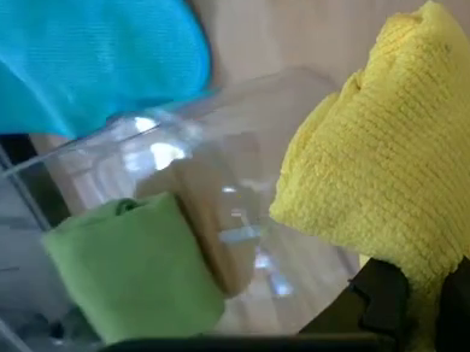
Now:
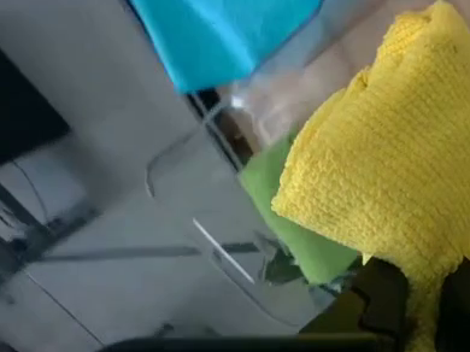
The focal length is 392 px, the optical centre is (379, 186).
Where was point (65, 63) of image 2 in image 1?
out of view
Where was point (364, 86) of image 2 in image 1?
moved
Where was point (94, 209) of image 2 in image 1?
out of view
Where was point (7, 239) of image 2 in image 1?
out of view
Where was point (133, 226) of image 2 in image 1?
out of view
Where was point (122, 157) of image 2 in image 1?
out of view
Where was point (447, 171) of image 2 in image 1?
moved
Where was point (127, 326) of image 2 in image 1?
out of view
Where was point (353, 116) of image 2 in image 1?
moved
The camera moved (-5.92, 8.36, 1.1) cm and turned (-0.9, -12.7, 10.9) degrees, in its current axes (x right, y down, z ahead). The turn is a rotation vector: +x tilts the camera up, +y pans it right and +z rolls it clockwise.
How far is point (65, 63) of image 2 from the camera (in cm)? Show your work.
In image 1: out of view, so can't triangulate
Depth ≈ 182.0 cm
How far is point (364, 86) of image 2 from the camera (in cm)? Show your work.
In image 1: it moved, so can't triangulate
Depth ≈ 9.7 cm
